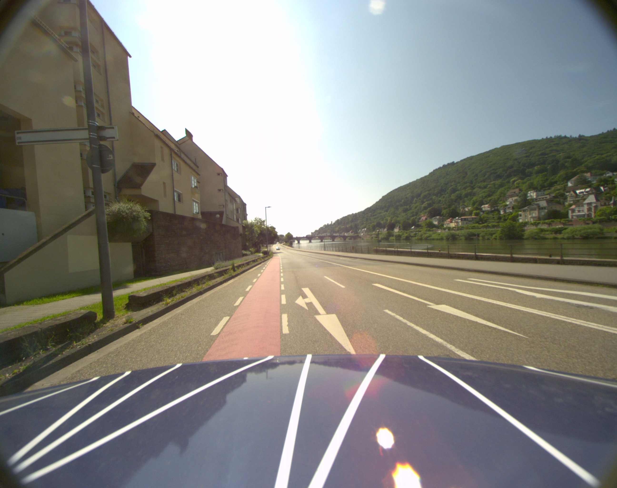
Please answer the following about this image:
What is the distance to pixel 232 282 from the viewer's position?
10581mm

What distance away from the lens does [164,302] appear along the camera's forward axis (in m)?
5.90

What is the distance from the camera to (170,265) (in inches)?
515

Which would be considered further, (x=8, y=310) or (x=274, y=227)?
(x=274, y=227)

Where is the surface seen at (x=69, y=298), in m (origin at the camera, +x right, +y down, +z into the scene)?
(-7.58, 1.65, 6.85)

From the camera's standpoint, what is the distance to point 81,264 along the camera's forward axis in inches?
312

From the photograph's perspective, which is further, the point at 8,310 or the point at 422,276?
the point at 422,276

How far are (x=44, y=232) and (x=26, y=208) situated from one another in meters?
0.88

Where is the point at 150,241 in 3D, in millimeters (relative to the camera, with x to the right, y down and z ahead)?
(-8666, -275, 11781)

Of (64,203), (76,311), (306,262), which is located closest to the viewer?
(76,311)

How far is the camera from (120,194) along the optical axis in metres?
13.1

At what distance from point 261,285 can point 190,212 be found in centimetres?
1622

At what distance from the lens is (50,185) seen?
25.7ft

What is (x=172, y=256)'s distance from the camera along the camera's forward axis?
13.3 metres

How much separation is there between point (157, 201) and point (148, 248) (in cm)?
519

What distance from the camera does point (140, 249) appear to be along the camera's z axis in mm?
11531

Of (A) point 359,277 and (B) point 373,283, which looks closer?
(B) point 373,283

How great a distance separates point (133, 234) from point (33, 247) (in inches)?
109

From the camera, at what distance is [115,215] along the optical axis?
8.93 metres

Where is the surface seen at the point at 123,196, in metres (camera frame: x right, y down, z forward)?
(-11.33, -3.03, 13.17)

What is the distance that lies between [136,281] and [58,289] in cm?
342

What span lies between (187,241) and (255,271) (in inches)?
203

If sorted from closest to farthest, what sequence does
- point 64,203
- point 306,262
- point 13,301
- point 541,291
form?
1. point 13,301
2. point 541,291
3. point 64,203
4. point 306,262
